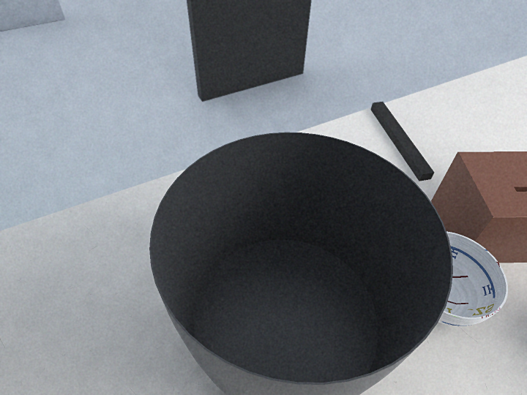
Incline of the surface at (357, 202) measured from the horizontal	85 deg
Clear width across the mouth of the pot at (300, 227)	18.7 centimeters
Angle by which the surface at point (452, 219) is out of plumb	0 deg
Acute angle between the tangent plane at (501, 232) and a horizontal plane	90 deg
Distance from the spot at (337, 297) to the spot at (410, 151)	22.6 centimeters
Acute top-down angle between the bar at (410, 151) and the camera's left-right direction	77 deg
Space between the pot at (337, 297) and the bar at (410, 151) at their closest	15.4 centimeters
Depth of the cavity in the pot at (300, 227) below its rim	13.2 centimeters
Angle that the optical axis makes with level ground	49 deg
